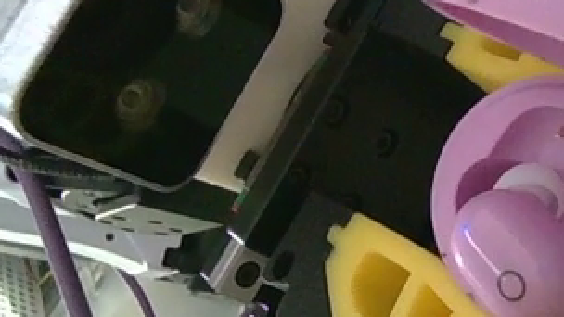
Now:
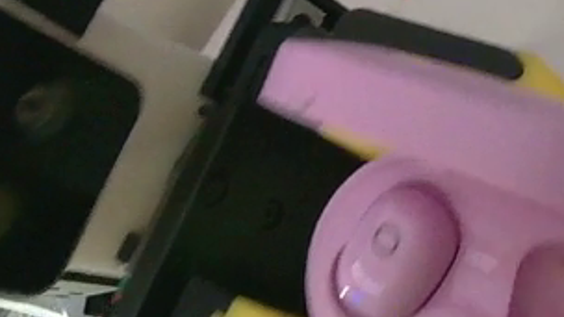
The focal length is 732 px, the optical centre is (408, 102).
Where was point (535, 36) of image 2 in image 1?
out of view
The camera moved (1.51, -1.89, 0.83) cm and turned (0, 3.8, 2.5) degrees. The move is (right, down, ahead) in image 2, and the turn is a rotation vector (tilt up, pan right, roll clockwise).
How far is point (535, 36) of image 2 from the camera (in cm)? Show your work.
Same point in image 1: out of view, so can't triangulate
Depth by eye ≈ 49.2 cm
